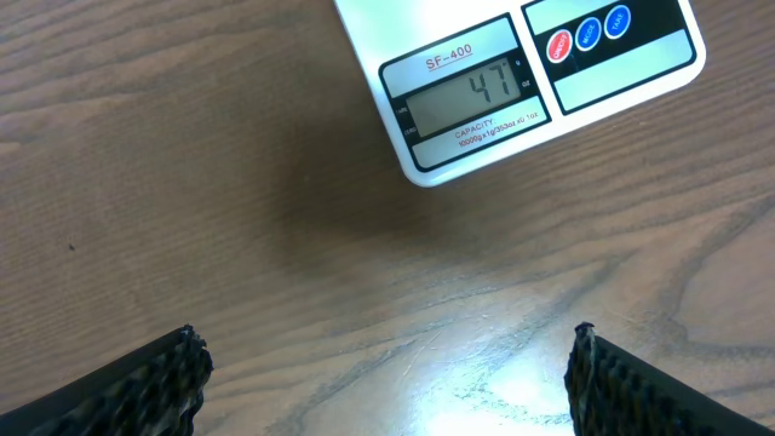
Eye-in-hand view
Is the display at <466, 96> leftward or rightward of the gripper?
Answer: right
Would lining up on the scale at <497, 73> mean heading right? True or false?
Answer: True.
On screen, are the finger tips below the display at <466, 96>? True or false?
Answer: True.
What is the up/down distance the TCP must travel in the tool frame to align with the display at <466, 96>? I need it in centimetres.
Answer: up 4.2
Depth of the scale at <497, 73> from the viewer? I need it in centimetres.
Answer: 18.4
